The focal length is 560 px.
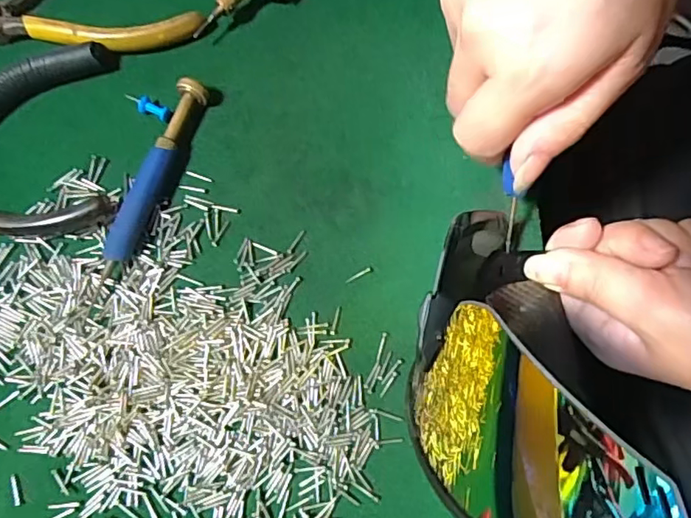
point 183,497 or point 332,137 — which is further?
point 332,137

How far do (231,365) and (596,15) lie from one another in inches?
6.94

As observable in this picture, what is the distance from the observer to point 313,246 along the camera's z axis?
0.800 ft

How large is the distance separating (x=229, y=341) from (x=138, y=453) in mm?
55

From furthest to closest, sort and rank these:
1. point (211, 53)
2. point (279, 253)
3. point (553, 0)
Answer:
point (211, 53) > point (279, 253) > point (553, 0)

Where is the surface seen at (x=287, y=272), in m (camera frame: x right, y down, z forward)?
(-0.025, 0.006, 0.239)

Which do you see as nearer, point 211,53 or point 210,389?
point 210,389

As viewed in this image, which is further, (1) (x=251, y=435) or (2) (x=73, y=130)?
(2) (x=73, y=130)

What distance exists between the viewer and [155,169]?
0.24 metres

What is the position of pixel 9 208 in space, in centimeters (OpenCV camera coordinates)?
(-14.6, -2.2, 24.4)

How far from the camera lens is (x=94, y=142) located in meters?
0.25

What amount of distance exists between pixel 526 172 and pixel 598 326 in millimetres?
75

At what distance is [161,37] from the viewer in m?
0.26

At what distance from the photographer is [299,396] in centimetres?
22.4

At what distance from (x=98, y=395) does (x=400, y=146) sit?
0.546 ft

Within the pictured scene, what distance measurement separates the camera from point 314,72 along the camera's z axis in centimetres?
26.9

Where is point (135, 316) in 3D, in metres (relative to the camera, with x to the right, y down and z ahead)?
(-0.087, 0.024, 0.230)

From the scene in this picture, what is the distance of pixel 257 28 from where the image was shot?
0.891ft

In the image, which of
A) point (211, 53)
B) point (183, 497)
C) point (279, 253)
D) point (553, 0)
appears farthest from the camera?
point (211, 53)

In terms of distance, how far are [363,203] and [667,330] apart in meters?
0.13

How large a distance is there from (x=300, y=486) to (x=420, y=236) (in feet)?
0.38

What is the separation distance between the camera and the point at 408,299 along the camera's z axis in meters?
0.24

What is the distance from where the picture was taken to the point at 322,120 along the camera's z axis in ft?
0.86
